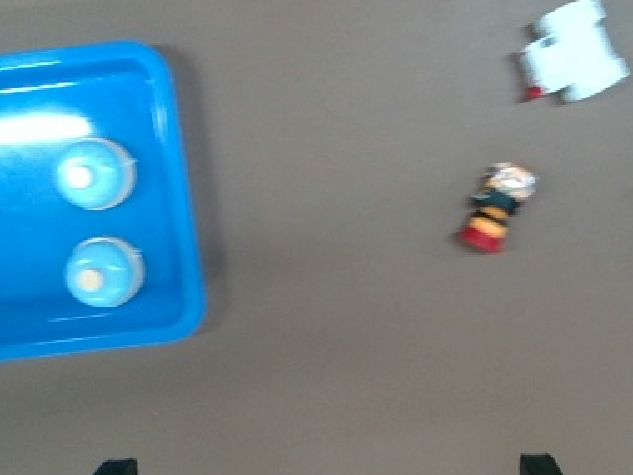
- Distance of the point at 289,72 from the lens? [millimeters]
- 574 millimeters
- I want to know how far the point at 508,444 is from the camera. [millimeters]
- 614 millimeters
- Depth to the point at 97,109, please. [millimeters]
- 592 millimeters
